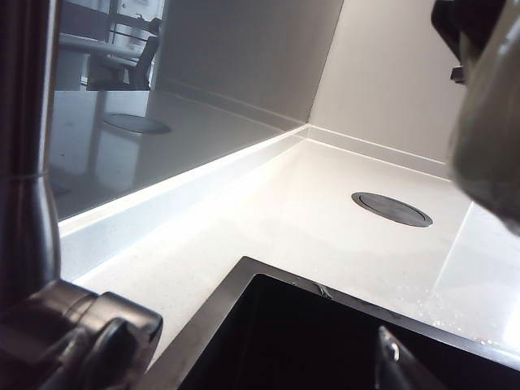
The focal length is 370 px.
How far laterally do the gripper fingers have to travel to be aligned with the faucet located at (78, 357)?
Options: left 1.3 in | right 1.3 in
left 1.3 in

